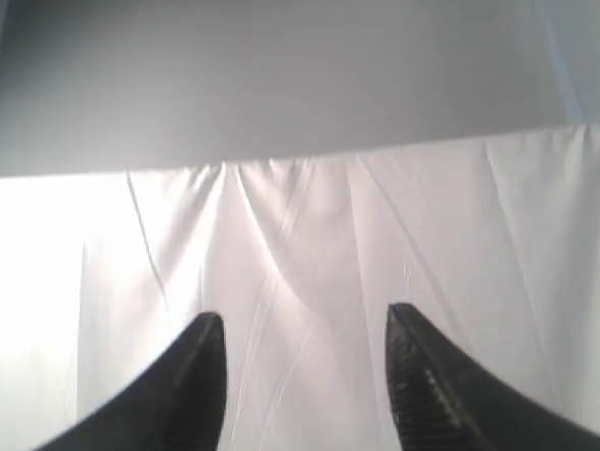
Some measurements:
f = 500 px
- Tell me the distance from the camera to pixel (300, 426).
- 0.821 metres
- Need the farther of pixel (19, 269) and pixel (492, 189) from the camera.
- pixel (19, 269)
- ok so pixel (203, 225) and pixel (234, 118), which one is further away from the camera in this shot
- pixel (234, 118)
- Could you work out the distance between pixel (300, 426) and pixel (234, 118)?
- 0.699 metres
- What's the camera depth reading for pixel (353, 269)?
- 0.881 metres
- Let me know the depth of pixel (5, 241).
- 1.069 metres
- Using depth, how far is pixel (19, 269) from pixel (203, 225)?
- 0.397 metres
